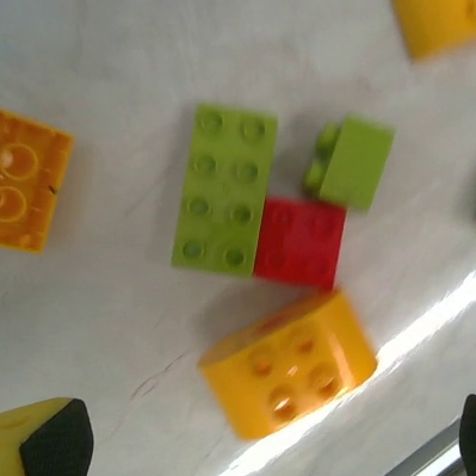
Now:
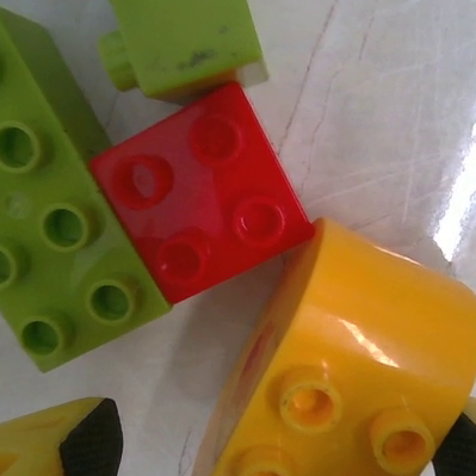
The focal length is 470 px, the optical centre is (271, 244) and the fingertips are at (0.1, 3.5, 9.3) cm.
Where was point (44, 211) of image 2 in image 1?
[239, 202]
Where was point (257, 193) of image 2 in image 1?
[323, 259]
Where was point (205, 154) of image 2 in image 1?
[314, 229]
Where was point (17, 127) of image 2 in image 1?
[256, 166]
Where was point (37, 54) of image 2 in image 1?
[273, 142]
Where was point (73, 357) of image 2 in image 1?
[192, 268]
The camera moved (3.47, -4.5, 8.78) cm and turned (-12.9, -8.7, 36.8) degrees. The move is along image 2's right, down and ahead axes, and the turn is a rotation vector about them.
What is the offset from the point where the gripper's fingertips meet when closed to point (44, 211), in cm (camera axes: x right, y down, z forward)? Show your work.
Match in image 1: (239, 202)
Lens distortion: small
Without the rotation = (239, 202) rotated by (12.9, 8.7, -36.8) degrees = (253, 105)
Shift in x = 253 - 44 = 209 px
Pixels from centre = 253 - 271 = -18 px
Depth = (focal length · move right - pixels from centre · move ahead) / shift = (470 · 3.47 - (-18) · 8.78) / 209 = (1630.9 - (-158.04)) / 209 = 1788.94 / 209 = 8.6 cm
Right of the camera = (x - centre x) · depth / focal length = (44 - 271) · 8.6 / 470 = -4.2 cm
Down from the camera = (y - centre y) · depth / focal length = (211 - 244) · 8.6 / 470 = -0.6 cm
From the fingertips = (right, down, depth) - fingertips = (-4.2, -0.6, 8.6) - (0.1, 3.5, 9.3) = (-4.3, -4.1, -0.7) cm
Is that point where the fingertips would close? no
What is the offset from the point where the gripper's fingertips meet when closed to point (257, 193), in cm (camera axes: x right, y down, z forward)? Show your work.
Match in image 1: (323, 259)
Lens distortion: small
Without the rotation = (323, 259) rotated by (12.9, 8.7, -36.8) degrees = (359, 99)
Shift in x = 359 - 257 = 102 px
Pixels from centre = 359 - 271 = 88 px
Depth = (focal length · move right - pixels from centre · move ahead) / shift = (470 · 3.47 - 88 · 8.78) / 102 = (1630.9 - 772.64) / 102 = 858.26 / 102 = 8.4 cm
Right of the camera = (x - centre x) · depth / focal length = (257 - 271) · 8.4 / 470 = -0.3 cm
Down from the camera = (y - centre y) · depth / focal length = (193 - 244) · 8.4 / 470 = -0.9 cm
From the fingertips = (right, down, depth) - fingertips = (-0.3, -0.9, 8.4) - (0.1, 3.5, 9.3) = (-0.4, -4.4, -0.9) cm
Is that point where the fingertips would close? no
